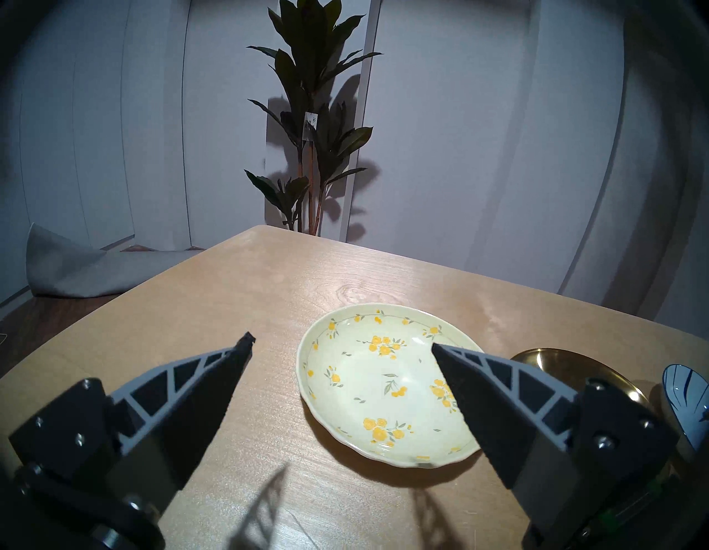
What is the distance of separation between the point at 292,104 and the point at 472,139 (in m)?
0.955

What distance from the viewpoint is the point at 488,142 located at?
135.8cm

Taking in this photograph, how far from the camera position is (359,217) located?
1.722 meters

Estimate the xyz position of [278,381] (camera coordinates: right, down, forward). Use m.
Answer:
(-0.064, 0.100, 0.241)

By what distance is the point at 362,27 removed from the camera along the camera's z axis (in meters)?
1.110

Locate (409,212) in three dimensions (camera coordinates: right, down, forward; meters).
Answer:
(0.375, -0.369, 1.627)

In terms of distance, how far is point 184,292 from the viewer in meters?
0.340

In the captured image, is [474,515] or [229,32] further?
[229,32]

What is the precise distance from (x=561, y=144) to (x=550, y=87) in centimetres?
27.2

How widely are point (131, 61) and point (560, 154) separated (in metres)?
2.642

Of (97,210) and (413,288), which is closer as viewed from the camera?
(413,288)

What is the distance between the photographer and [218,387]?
83 millimetres

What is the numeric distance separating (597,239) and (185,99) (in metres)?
2.815

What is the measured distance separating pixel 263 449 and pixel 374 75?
1696 millimetres

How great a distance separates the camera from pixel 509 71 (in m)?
1.179

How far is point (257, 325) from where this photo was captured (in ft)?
1.000

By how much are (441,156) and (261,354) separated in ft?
4.992

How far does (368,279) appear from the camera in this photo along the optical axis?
435 millimetres

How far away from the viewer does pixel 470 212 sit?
5.041 ft

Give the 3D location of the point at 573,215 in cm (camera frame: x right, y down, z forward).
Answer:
(115.4, -29.4, 122.3)

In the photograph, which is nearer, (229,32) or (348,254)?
(348,254)

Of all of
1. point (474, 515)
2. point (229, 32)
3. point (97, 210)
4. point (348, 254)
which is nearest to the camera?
point (474, 515)

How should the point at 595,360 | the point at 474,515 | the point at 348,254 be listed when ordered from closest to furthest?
the point at 474,515 < the point at 595,360 < the point at 348,254
